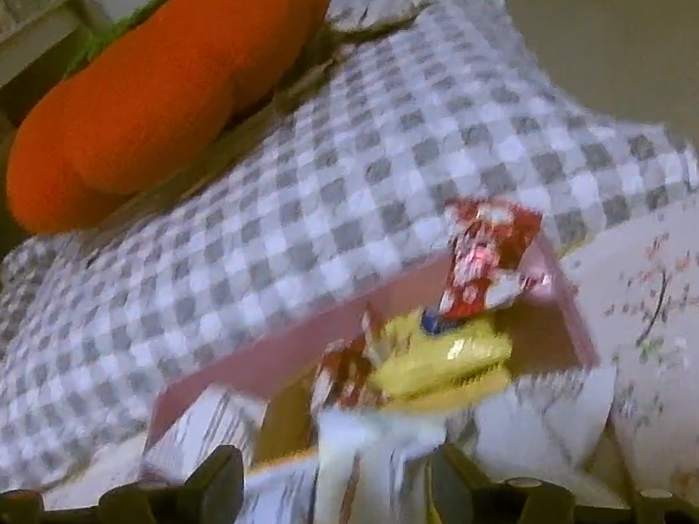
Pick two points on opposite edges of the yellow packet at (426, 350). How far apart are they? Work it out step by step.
Real span ≈ 5.4 cm
Opposite edges: (380, 365), (495, 329)
Span in the image = sqrt((495 - 380)^2 + (365 - 329)^2) = 121 px
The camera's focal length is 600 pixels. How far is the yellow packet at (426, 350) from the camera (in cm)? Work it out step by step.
Distance from the camera = focal length * real span / span in the image = 600 * 5.4 / 121 = 26.8 cm
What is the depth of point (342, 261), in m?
0.352
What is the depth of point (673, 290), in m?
0.262
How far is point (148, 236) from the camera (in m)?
0.480
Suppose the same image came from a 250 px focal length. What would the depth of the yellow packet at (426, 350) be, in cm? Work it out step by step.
Distance from the camera = focal length * real span / span in the image = 250 * 5.4 / 121 = 11.2 cm
